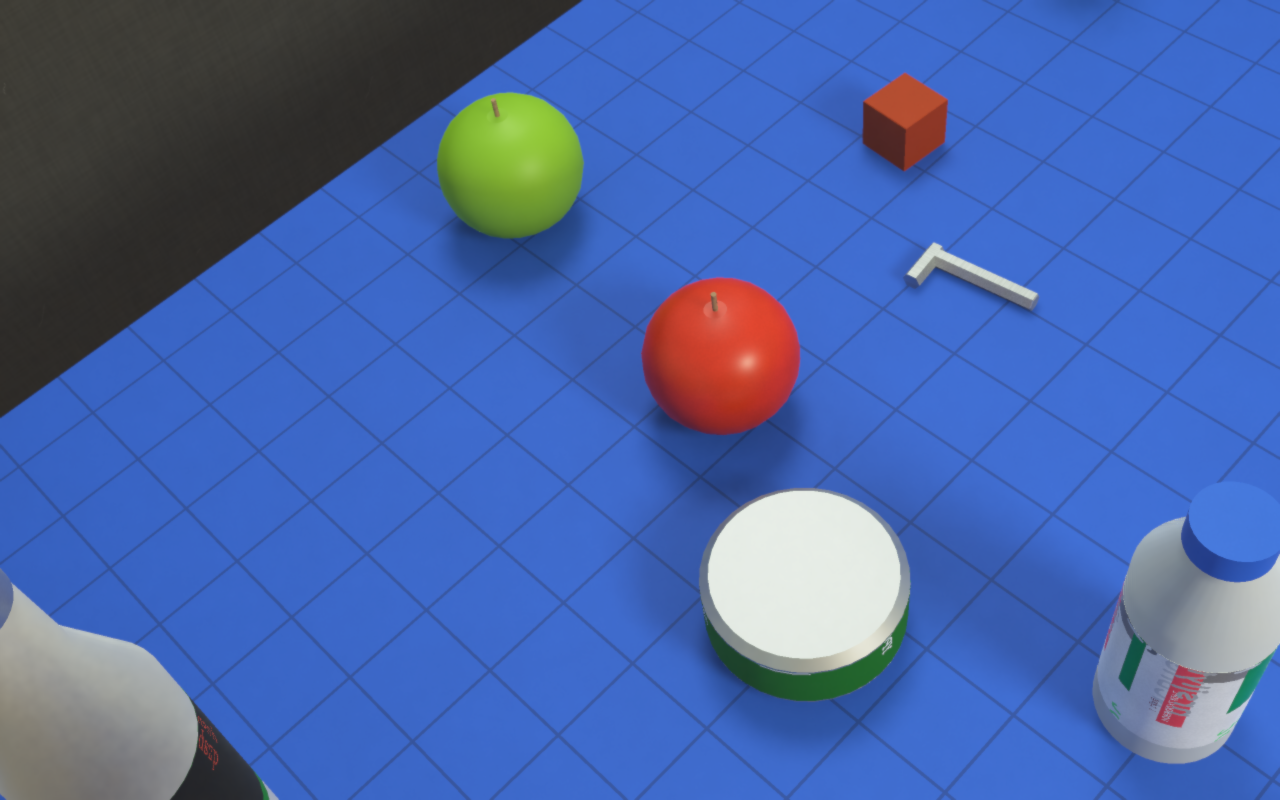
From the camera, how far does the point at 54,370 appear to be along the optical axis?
1171 millimetres

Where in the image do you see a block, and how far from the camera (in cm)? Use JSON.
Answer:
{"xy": [904, 121], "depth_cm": 72.2}

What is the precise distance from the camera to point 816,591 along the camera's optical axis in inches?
22.21

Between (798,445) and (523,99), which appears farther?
(523,99)

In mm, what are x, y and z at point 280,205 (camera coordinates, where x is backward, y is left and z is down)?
(-1252, 317, -172)

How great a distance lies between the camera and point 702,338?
610 mm

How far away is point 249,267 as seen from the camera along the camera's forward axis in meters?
0.758

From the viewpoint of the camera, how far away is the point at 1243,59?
0.763 metres

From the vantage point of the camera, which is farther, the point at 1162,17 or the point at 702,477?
the point at 1162,17

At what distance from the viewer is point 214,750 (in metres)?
0.483

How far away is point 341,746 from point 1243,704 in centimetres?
35.1

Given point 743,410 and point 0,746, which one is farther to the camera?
point 743,410

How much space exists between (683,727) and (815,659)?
65 millimetres

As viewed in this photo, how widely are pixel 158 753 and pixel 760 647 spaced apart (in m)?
0.226

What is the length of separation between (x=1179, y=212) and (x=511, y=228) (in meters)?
0.333

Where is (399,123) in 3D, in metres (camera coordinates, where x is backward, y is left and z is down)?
(-1.302, 0.221, -0.254)

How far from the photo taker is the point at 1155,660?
1.605 feet

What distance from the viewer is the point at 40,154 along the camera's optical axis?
1.055 meters

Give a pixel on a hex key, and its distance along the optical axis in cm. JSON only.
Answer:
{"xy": [968, 275], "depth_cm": 68.8}
